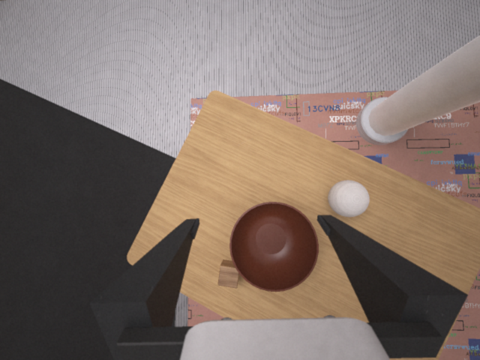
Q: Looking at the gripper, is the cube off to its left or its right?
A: Left
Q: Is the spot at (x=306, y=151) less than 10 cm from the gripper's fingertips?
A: No
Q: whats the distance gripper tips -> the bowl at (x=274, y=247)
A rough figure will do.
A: Around 28 cm
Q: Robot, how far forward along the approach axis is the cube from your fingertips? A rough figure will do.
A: Around 15 cm
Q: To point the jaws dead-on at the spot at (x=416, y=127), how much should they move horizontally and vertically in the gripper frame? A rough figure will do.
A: Right: 34 cm, up: 3 cm
